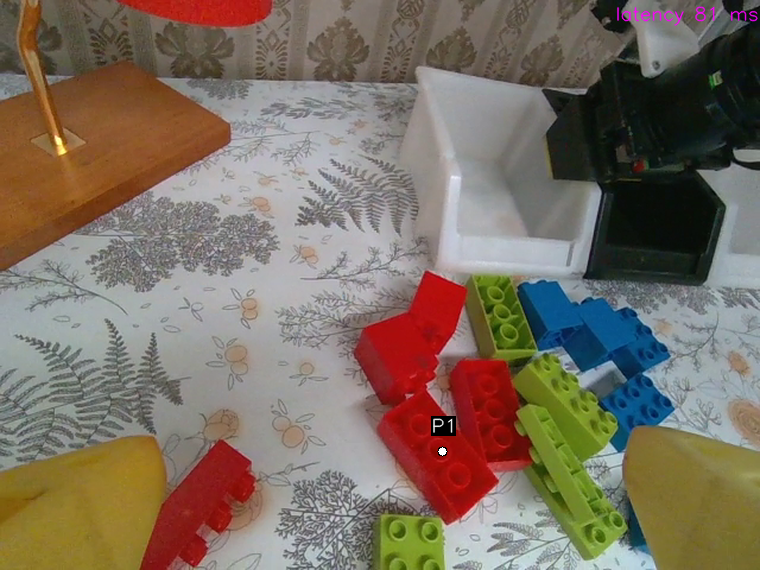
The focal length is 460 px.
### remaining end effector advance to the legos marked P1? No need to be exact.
Around 12 cm to go.

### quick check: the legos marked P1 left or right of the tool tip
Should be right.

